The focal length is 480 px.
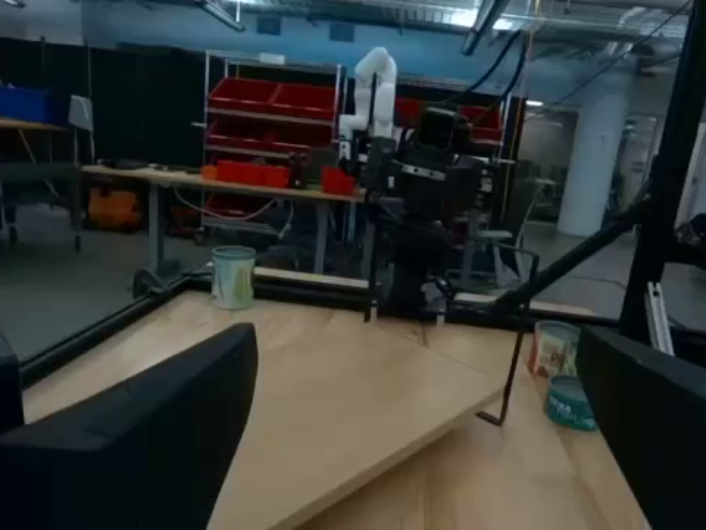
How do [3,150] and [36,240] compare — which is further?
[36,240]

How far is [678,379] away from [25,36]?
6.100m

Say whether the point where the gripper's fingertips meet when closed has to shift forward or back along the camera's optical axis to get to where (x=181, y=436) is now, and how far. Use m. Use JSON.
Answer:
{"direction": "back", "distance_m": 0.036}

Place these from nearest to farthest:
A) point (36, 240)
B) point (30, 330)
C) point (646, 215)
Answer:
1. point (646, 215)
2. point (30, 330)
3. point (36, 240)

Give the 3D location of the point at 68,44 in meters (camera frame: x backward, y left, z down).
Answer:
(-4.794, 2.750, -2.132)

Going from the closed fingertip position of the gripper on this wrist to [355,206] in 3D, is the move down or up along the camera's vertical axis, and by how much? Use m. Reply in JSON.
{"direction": "up", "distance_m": 0.441}

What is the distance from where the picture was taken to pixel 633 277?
28.59 inches

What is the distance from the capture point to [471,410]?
0.430m

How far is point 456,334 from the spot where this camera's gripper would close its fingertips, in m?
0.650

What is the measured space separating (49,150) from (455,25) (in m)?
4.031

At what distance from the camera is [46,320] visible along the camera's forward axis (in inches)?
108.79

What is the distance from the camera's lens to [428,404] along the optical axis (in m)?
0.426

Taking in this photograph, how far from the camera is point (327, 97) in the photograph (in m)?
4.587

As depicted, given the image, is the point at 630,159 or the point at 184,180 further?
the point at 630,159

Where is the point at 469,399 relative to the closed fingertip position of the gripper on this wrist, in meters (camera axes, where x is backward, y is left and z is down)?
(-0.331, -0.093, 0.106)

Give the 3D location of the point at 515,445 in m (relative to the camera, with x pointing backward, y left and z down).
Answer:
(-0.455, -0.160, 0.177)

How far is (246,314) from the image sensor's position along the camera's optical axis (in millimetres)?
750

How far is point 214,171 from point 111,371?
121.61 inches

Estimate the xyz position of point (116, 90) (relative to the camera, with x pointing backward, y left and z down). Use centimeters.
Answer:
(-446.8, 213.7, -158.4)

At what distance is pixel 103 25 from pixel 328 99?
2.538 metres

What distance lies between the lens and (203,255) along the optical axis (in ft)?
13.302

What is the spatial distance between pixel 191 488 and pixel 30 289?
3.719 meters

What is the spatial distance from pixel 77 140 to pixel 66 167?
0.244 meters

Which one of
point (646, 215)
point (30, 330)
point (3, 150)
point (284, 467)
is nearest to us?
point (284, 467)

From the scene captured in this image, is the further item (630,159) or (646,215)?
(630,159)

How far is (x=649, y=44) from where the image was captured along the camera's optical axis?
4664mm

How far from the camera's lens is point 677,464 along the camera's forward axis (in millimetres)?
75
